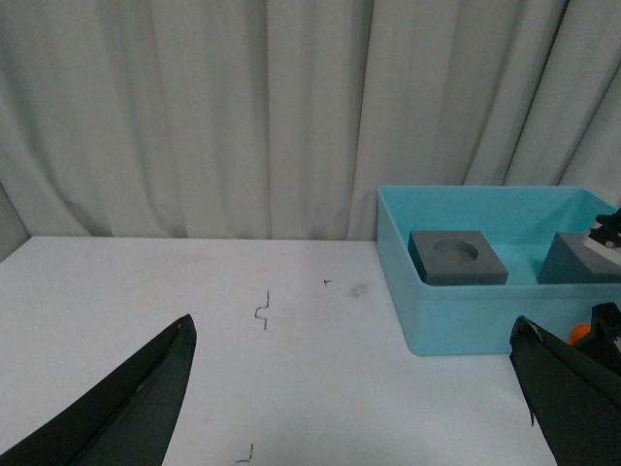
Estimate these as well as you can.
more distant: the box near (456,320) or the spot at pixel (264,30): The spot at pixel (264,30).
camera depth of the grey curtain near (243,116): 50.7 cm.
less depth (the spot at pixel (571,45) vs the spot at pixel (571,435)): The spot at pixel (571,435).
